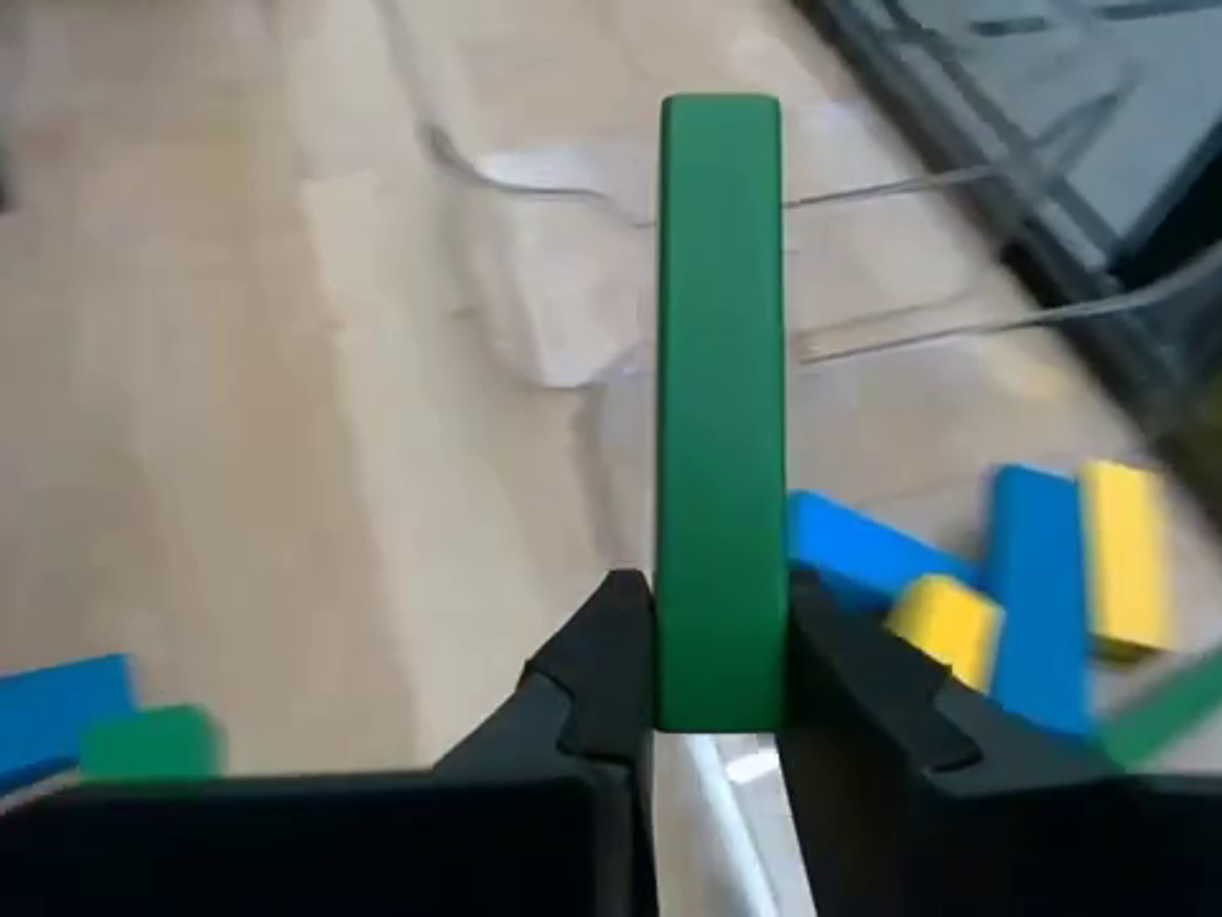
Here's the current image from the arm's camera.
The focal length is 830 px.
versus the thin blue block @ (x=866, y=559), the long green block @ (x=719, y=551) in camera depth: closer
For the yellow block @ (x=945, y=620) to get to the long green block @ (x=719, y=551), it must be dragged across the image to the left.
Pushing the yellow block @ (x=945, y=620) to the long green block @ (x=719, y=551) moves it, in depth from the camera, closer
